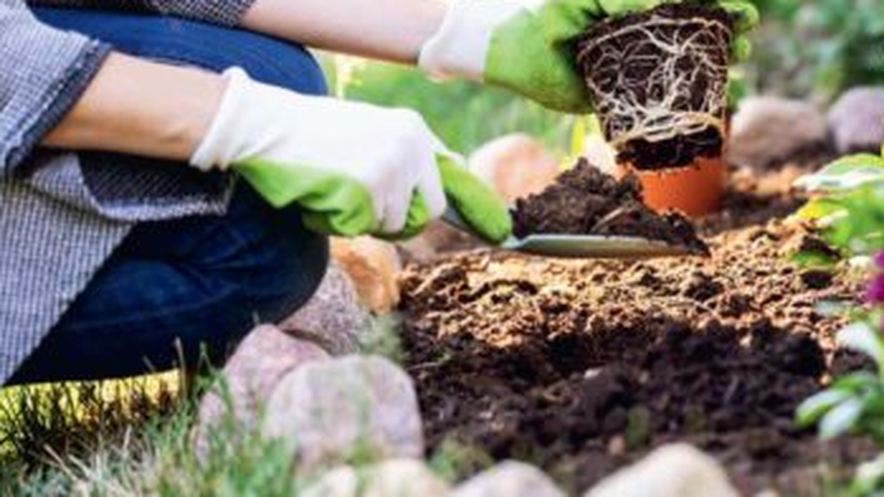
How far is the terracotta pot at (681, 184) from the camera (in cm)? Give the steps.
Endpoints: (625, 171), (725, 161)
Physical span ≈ 16.7 cm
Span in pixels = √((725 - 625)² + (171 - 161)²) = 100 px
Focal length ≈ 1940 px
Depth = focal length · physical span / span in pixels = 1940 · 16.7 / 100 = 324.0 cm
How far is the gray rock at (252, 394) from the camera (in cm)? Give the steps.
Endpoints: (198, 451), (315, 343)
Physical span ≈ 17.0 cm
Span in pixels = √((315 - 198)² + (451 - 343)²) = 159 px
Depth = focal length · physical span / span in pixels = 1940 · 17.0 / 159 = 207.4 cm
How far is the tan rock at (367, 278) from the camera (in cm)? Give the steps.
Endpoints: (374, 238), (375, 314)
Physical span ≈ 10.7 cm
Span in pixels = √((375 - 374)² + (314 - 238)²) = 76 px
Depth = focal length · physical span / span in pixels = 1940 · 10.7 / 76 = 273.1 cm
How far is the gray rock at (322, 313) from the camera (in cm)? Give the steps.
Endpoints: (348, 273), (292, 336)
Physical span ≈ 10.7 cm
Span in pixels = √((348 - 292)² + (336 - 273)²) = 84 px
Depth = focal length · physical span / span in pixels = 1940 · 10.7 / 84 = 247.1 cm
